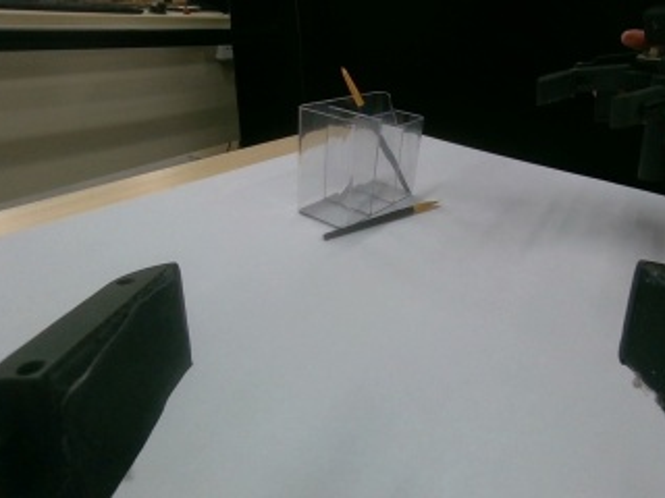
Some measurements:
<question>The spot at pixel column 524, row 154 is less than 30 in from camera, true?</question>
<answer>No</answer>
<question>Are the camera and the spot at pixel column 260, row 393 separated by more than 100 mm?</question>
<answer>Yes</answer>
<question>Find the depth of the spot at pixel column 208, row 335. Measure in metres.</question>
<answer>0.281</answer>
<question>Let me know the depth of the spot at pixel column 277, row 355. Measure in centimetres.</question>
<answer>26.8</answer>
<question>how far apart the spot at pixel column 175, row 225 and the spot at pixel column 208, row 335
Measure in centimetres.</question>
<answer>15.4</answer>
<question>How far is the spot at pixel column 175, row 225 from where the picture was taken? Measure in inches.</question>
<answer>15.8</answer>
